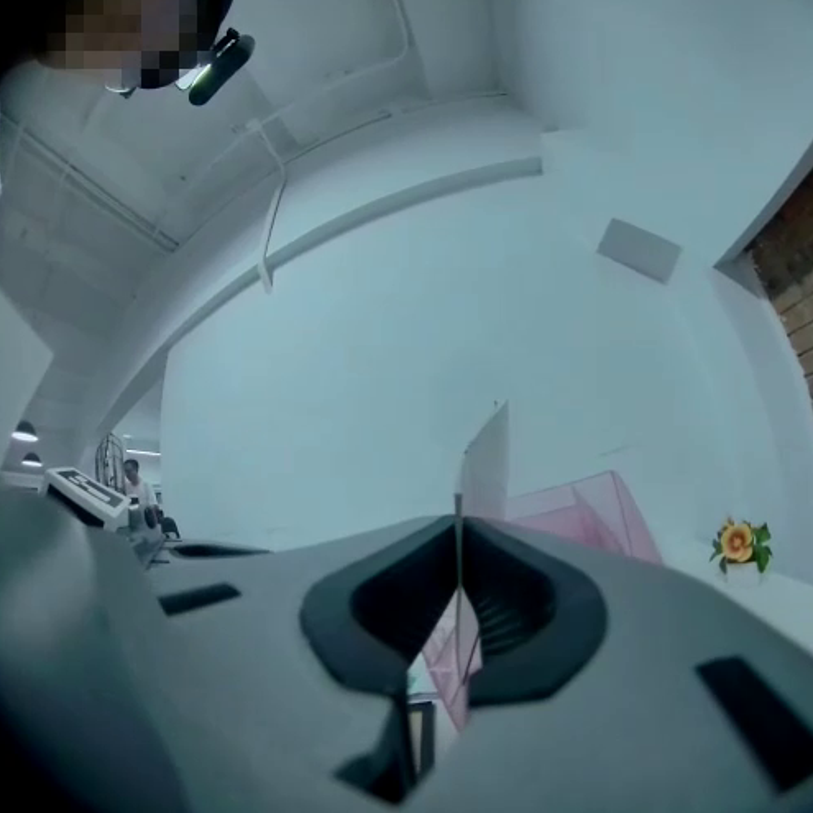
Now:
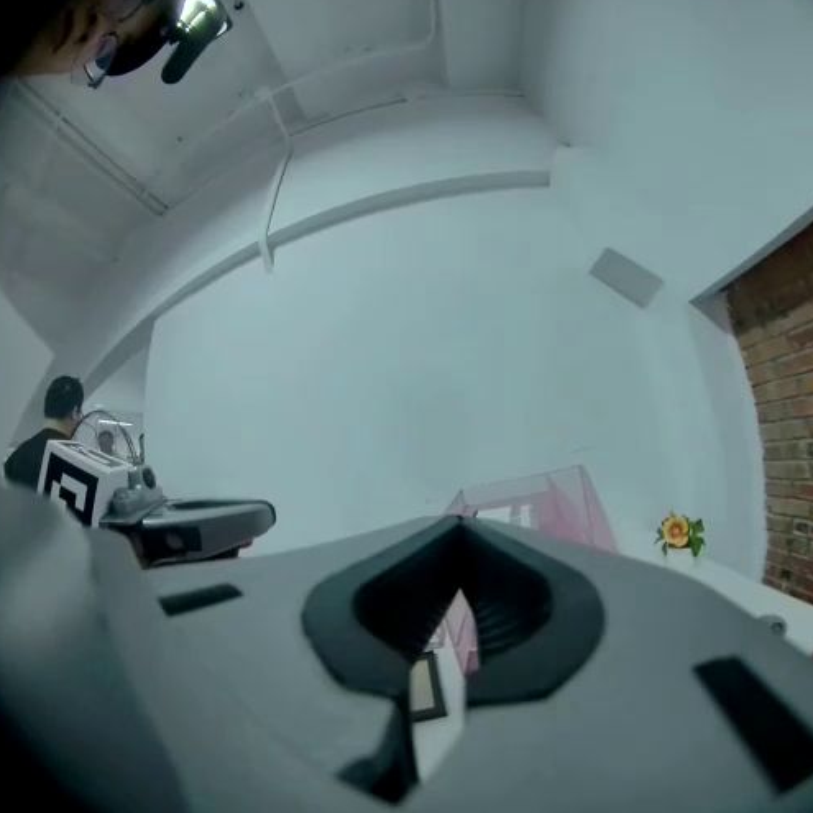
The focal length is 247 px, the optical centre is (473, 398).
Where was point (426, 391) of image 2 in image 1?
[426, 398]
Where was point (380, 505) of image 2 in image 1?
[382, 527]
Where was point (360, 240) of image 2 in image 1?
[354, 251]
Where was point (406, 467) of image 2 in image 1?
[409, 484]
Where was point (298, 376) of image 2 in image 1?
[296, 393]
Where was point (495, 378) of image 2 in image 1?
[502, 377]
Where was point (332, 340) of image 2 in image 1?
[329, 353]
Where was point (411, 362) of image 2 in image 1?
[409, 367]
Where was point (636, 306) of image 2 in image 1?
[655, 282]
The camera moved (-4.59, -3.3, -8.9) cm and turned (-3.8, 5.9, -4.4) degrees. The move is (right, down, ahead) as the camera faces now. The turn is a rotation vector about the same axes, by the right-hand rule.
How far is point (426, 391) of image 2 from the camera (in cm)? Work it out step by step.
In image 1: (426, 398)
Lens distortion: small
With the camera's turn undone = (426, 398) rotated by (3.8, -5.9, 4.4) degrees = (400, 377)
Shift in x = 400 - 426 = -26 px
Pixels from centre = 400 - 473 = -73 px
Depth = (focal length * move right - pixels from centre * move ahead) / shift = (247 * (-4.59) - (-73) * (-8.9)) / (-26) = (-1133.73 - 649.7) / (-26) = -1783.43 / (-26) = 68.6 cm
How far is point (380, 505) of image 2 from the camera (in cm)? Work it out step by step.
In image 1: (382, 527)
Lens distortion: too large to triangulate
Depth ~ 64.9 cm
